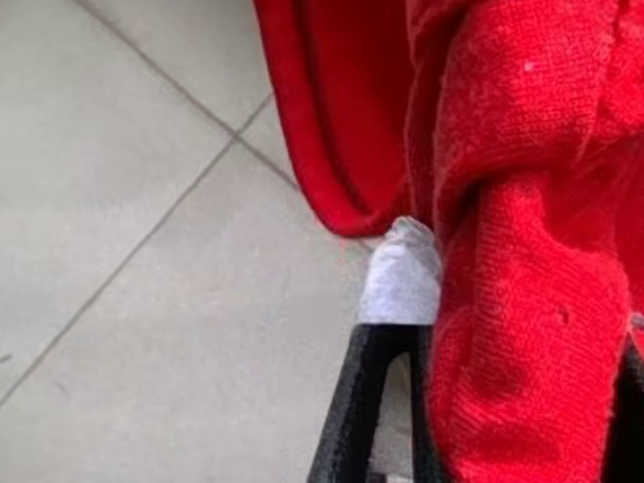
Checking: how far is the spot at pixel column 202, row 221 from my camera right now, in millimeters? Around 1099 millimeters
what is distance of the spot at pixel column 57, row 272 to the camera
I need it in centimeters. Around 117.4 centimeters
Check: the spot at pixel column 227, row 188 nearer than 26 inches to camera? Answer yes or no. No
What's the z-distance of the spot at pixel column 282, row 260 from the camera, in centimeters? Around 102.2 centimeters
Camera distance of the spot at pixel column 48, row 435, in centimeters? Around 108.3 centimeters
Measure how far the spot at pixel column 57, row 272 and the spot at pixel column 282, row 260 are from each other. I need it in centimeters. Around 30.0 centimeters
